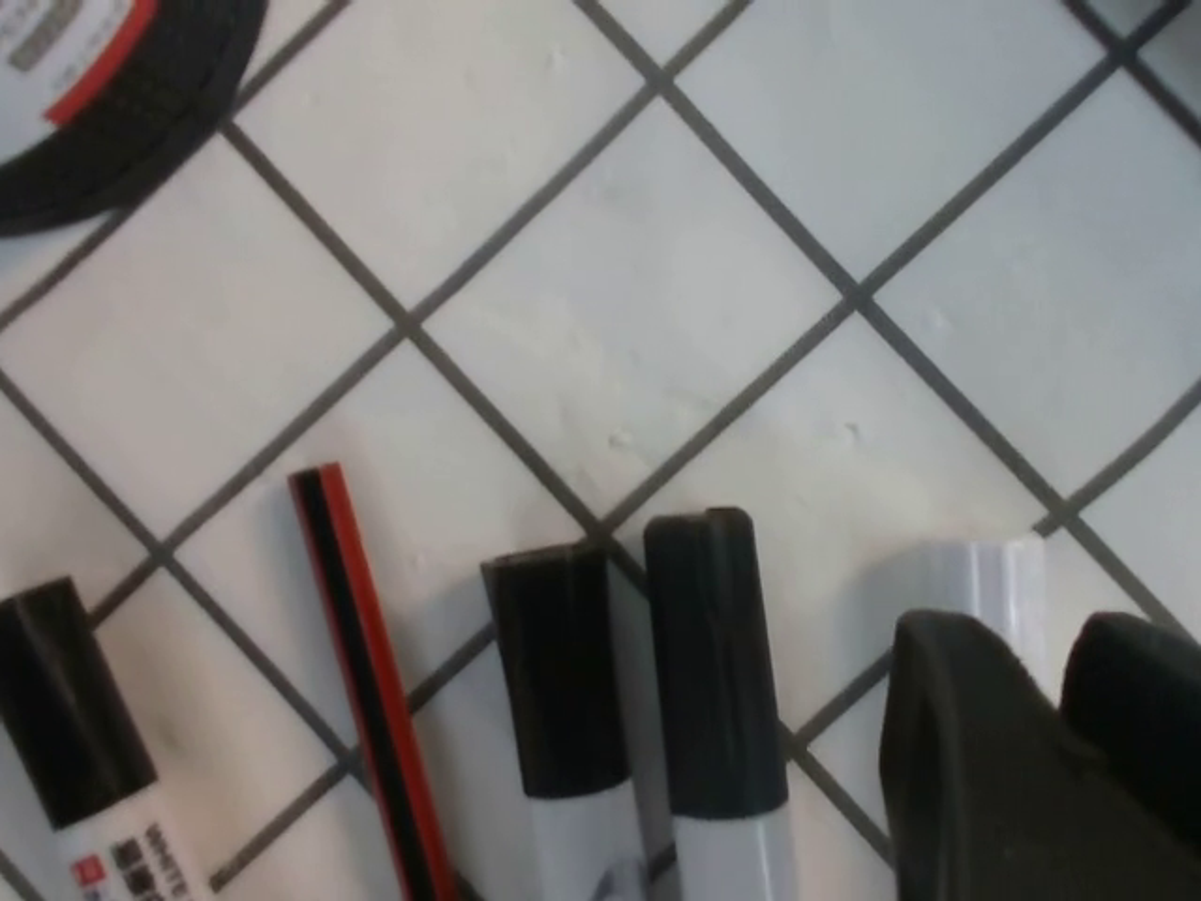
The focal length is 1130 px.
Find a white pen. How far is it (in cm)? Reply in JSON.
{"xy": [727, 779], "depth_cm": 14.0}
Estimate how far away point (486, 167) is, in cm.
15.7
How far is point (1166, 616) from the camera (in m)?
0.149
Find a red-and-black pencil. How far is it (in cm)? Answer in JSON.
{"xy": [319, 488], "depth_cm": 15.3}
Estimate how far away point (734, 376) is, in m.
0.155
